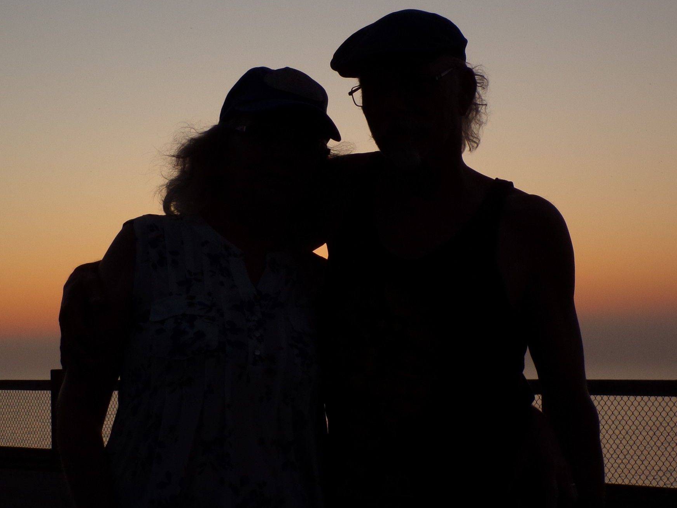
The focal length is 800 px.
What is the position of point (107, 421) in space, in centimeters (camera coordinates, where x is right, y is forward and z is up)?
(-249, 872, -181)

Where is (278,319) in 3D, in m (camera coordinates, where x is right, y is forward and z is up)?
(-0.19, 2.55, -0.21)

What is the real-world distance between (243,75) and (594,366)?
2607 inches

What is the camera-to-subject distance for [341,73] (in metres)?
2.64

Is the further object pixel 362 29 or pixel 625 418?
pixel 625 418

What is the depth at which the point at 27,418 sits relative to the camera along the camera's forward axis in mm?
9816

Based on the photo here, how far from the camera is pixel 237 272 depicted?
8.45 ft

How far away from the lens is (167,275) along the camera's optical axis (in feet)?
8.16

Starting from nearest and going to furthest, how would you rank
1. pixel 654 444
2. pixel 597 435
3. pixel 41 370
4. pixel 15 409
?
1. pixel 597 435
2. pixel 654 444
3. pixel 15 409
4. pixel 41 370

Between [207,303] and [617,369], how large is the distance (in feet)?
223

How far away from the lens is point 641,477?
21.6 ft

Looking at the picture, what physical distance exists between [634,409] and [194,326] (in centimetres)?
495

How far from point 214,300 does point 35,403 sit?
25.9 feet

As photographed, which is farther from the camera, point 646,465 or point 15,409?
point 15,409

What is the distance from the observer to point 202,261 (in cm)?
256

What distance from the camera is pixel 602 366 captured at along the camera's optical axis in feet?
224

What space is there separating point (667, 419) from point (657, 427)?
95 millimetres

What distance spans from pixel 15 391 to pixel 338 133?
8.21 m

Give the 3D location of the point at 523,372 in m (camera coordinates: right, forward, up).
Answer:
(0.59, 2.57, -0.38)

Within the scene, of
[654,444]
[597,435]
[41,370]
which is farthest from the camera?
[41,370]

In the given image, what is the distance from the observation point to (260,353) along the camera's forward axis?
94.9 inches

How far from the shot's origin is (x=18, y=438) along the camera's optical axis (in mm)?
10127

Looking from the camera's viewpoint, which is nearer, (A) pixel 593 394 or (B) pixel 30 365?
(A) pixel 593 394
